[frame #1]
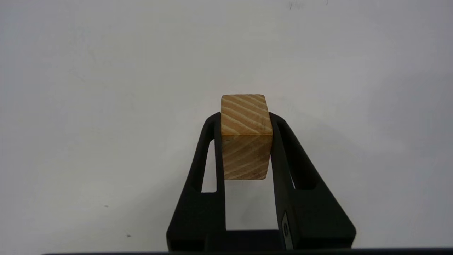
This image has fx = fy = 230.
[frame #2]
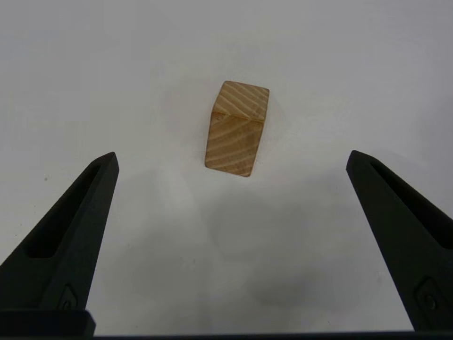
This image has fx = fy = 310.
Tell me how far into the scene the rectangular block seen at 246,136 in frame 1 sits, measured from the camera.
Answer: 111 mm
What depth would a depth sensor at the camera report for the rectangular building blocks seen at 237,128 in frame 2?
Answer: 140 mm
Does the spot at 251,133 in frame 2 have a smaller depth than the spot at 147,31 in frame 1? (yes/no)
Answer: Yes
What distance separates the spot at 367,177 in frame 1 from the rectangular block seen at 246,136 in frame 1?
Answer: 98 mm
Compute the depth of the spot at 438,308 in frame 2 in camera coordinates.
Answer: 74 mm
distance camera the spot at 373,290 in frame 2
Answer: 154 mm
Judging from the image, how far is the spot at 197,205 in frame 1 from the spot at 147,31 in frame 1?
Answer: 144 mm
